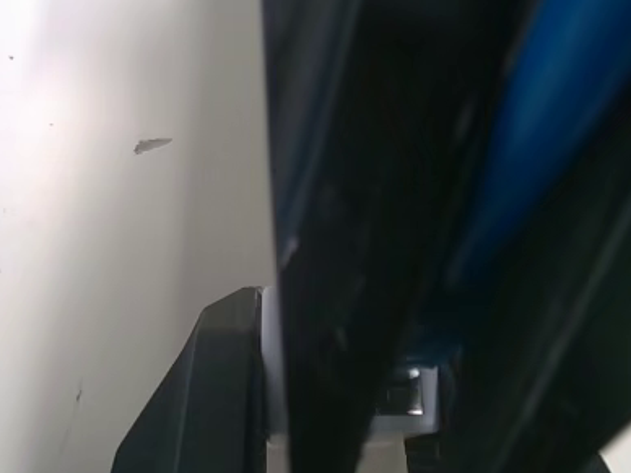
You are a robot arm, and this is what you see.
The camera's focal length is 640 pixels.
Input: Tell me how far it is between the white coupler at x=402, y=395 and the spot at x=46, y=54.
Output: ~104 mm.
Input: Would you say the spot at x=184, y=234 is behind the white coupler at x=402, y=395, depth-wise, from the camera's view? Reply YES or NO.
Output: YES.
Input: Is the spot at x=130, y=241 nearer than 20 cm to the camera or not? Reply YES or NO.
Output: YES.
